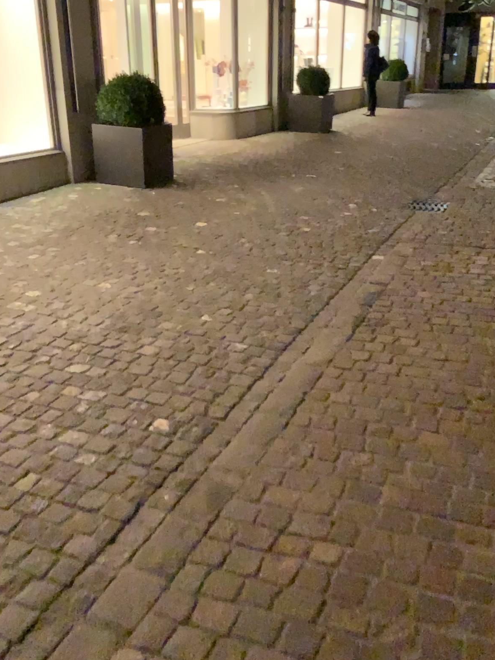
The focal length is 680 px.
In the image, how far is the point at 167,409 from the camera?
2747 mm

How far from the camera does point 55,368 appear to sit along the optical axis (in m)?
3.07

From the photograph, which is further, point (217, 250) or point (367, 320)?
point (217, 250)

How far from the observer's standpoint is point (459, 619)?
1.67 metres

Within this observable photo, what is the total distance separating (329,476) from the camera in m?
2.29

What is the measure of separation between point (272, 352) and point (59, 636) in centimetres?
183

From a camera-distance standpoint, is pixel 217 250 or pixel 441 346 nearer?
pixel 441 346

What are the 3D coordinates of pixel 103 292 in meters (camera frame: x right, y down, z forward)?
(-0.85, -0.22, 4.01)

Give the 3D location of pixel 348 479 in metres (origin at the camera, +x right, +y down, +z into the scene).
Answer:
(0.34, 0.50, 2.27)

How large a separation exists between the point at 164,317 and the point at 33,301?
2.57 feet

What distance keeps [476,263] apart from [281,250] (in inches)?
52.6

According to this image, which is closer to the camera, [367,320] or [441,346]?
[441,346]

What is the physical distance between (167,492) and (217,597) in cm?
52

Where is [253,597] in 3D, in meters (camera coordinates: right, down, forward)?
(0.02, 0.70, 1.77)

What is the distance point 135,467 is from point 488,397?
1.46m

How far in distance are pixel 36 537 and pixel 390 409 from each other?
4.67 feet

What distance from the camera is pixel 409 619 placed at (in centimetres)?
168

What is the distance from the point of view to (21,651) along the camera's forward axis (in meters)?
1.63

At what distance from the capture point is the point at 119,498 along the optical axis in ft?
7.20

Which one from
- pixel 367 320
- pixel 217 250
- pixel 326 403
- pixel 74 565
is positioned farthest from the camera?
pixel 217 250

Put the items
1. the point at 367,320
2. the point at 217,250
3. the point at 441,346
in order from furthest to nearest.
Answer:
the point at 217,250 > the point at 367,320 > the point at 441,346

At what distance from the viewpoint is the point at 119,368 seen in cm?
308

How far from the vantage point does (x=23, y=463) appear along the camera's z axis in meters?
2.37
